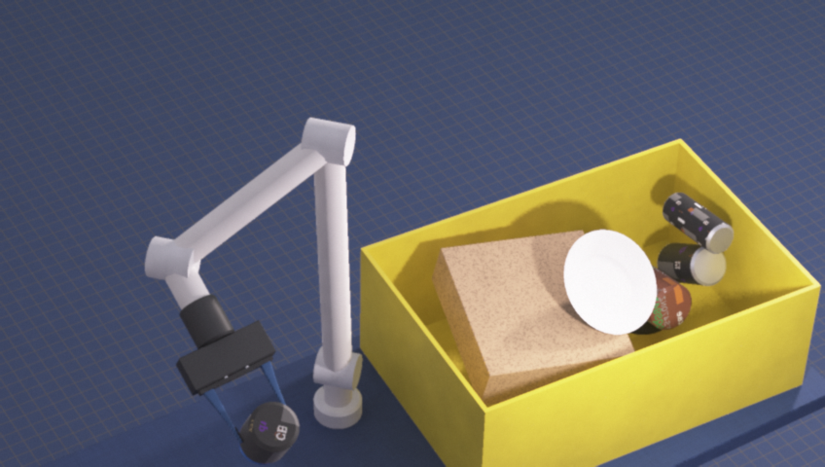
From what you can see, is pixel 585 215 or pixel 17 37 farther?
pixel 17 37

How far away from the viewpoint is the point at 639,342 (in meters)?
3.867

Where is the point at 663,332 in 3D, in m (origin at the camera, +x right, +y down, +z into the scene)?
(0.416, 0.163, 3.887)

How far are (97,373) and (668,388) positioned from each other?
1583mm

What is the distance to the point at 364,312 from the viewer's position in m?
3.779

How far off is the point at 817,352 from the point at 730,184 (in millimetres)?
550

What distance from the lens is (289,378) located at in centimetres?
379.3

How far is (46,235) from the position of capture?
513.0cm

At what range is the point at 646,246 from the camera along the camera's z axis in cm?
404.2

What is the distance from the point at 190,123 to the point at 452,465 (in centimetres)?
198.4

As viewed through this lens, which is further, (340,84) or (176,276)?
(340,84)

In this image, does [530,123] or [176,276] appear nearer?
[176,276]

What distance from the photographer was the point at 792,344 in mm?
3723

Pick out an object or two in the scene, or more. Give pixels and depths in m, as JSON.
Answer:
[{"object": "plate", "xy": [610, 281], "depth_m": 3.695}, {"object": "box", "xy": [519, 315], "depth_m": 3.652}]

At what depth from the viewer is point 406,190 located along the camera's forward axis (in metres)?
5.267

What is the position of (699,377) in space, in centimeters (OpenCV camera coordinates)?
(44.6, 22.5, 365.4)

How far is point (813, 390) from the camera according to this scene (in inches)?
149.52

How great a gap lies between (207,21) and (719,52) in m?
1.242
